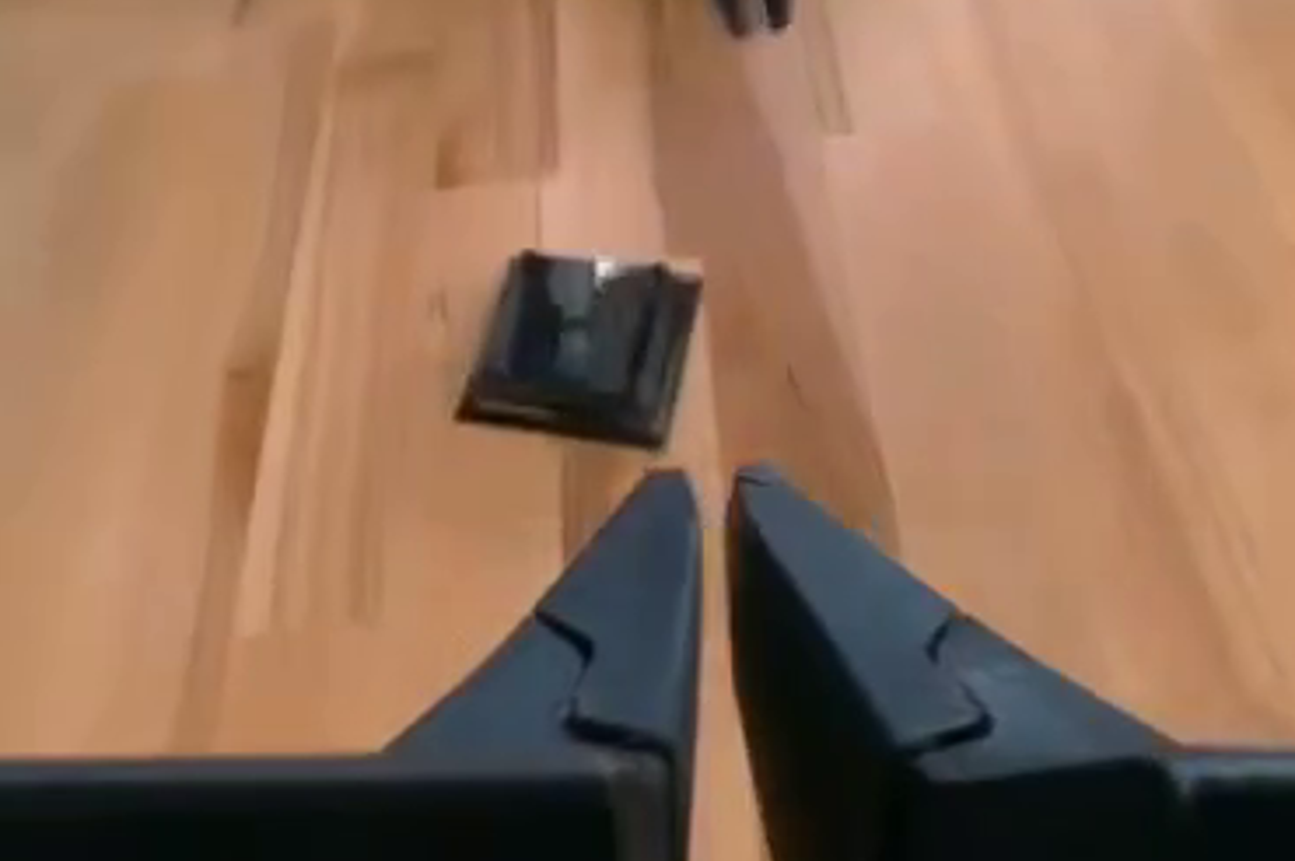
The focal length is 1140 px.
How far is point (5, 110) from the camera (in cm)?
43.8
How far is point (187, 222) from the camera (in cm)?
39.1
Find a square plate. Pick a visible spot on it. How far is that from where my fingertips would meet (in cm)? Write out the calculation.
Where the fingertips would meet: pixel (722, 515), depth: about 10.9 cm
Square plate: pixel (586, 344), depth: about 33.9 cm
Ahead = object depth - fingertip depth = 33.9 - 10.9 = 23.0 cm
Right of the fingertips: about -1.8 cm
Down from the fingertips: about -1.2 cm
Straight-line distance = sqrt(ahead^2 + right^2 + down^2) = sqrt(23.0^2 + (-1.8)^2 + (-1.2)^2) = 23.1 cm
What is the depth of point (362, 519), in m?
0.315
